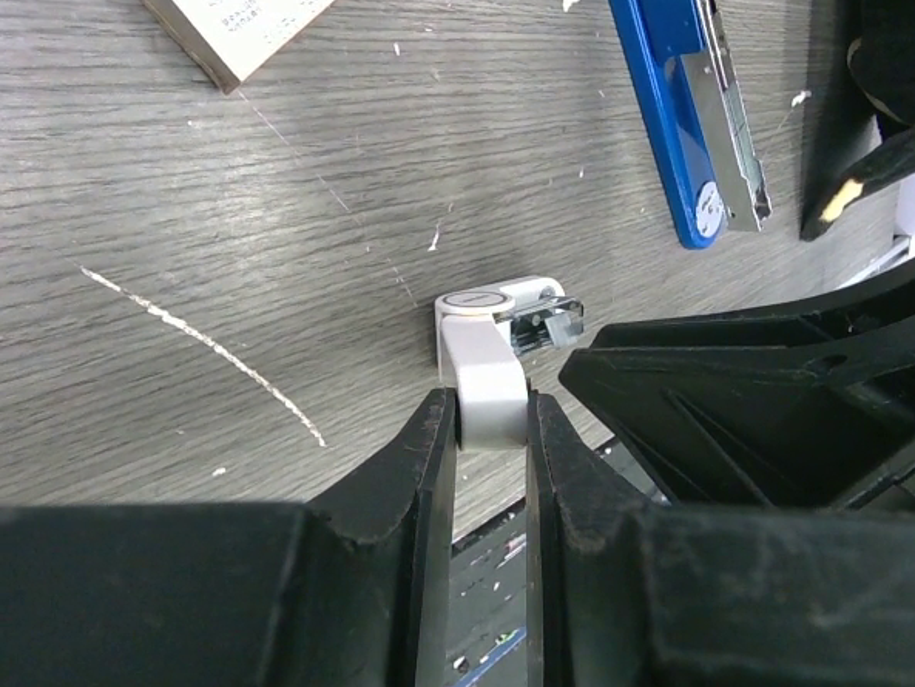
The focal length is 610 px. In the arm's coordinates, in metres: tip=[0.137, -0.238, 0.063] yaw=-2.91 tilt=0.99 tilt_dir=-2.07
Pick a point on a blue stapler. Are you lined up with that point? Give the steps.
Blue stapler: pixel (664, 5)
Going straight down, the gripper lands at: (362, 364)
Offset right in the picture ≈ 0.124 m
Offset up in the picture ≈ 0.125 m
Picture right, in the arm's axes = (cos(yaw), sin(yaw)) = (cos(-2.91), sin(-2.91)) = (-0.973, -0.230)
Picture up, in the arm's axes = (-sin(yaw), cos(yaw)) = (0.230, -0.973)
Move = offset right · picture right + offset up · picture up = 0.124 · (-0.973, -0.230) + 0.125 · (0.230, -0.973) = (-0.092, -0.150) m
New position = tip + move = (0.137, -0.238) + (-0.092, -0.150) = (0.045, -0.388) m
Length of the move = √((-0.092)² + (-0.150)²) = 0.176 m
Lined up (within 0.02 m)? 0.176 ≥ 0.02, so no
